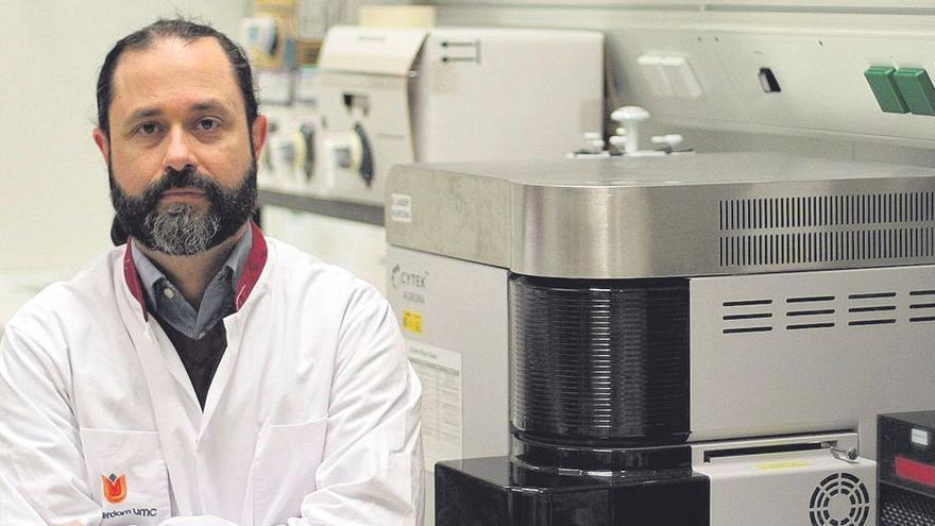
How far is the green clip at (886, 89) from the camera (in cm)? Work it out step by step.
Edges: (877, 65), (892, 113)
Physical size ≈ 5.9 cm
Size in pixels = sqrt((892 - 877)^2 + (113 - 65)^2) = 50 px
Focal length ≈ 2210 px
Distance = focal length * physical size / size in pixels = 2210 * 5.9 / 50 = 260.8 cm
